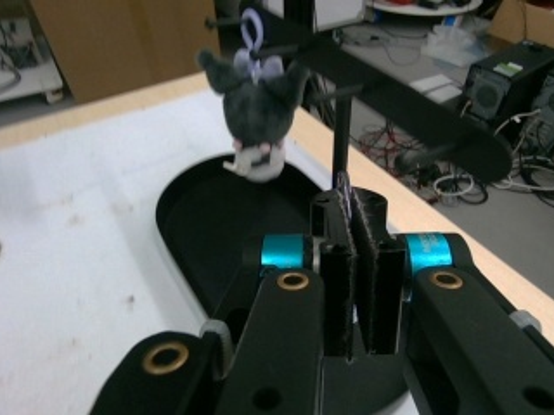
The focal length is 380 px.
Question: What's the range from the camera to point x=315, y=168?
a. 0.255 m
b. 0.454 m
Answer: b. 0.454 m

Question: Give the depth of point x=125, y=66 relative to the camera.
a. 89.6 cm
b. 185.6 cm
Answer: b. 185.6 cm

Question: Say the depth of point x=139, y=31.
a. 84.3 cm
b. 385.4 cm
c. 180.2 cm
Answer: c. 180.2 cm

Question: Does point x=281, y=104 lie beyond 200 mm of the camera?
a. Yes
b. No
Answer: a. Yes

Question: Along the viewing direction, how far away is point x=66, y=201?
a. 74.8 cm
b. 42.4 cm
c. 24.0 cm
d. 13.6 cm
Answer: b. 42.4 cm

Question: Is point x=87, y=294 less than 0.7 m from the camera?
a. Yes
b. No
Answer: a. Yes

